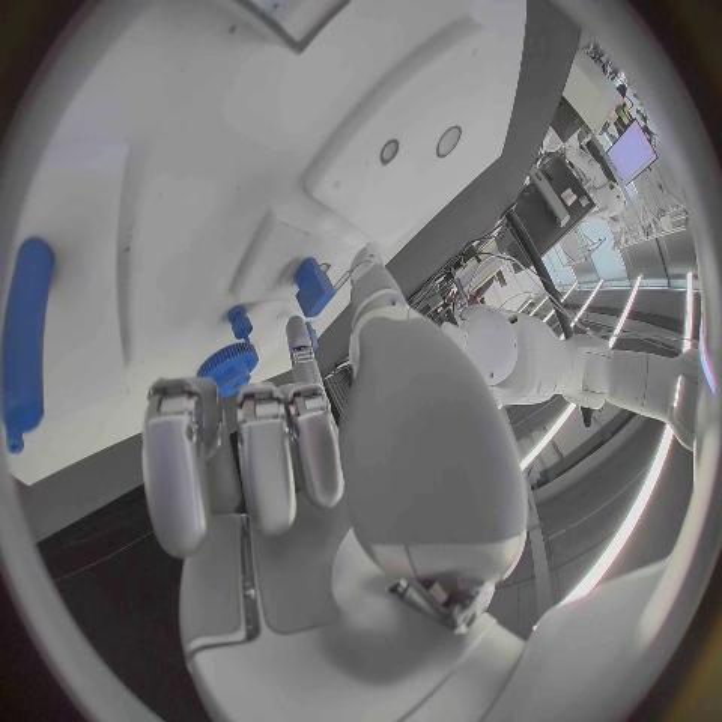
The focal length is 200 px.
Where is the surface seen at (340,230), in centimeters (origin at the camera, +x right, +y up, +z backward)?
(-1.0, 7.1, -12.7)

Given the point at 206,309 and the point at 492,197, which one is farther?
the point at 492,197

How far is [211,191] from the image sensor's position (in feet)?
0.185

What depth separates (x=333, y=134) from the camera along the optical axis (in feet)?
0.225

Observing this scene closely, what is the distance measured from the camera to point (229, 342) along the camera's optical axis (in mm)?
150

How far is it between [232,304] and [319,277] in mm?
62

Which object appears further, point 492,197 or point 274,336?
point 492,197

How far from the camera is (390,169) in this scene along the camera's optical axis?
0.317ft

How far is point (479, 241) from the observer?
44.6 centimetres

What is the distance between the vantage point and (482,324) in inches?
8.15

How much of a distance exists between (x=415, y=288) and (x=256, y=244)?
0.450 metres

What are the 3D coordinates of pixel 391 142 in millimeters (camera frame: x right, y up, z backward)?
(19, 90, -80)

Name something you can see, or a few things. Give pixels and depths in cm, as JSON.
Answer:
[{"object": "blue gear", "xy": [229, 366], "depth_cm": 15.5}]

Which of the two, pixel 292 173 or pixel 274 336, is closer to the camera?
pixel 292 173

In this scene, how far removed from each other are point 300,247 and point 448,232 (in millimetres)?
269

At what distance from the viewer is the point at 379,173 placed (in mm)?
96

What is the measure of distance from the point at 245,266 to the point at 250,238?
0.015m

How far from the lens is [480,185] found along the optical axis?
0.192 m
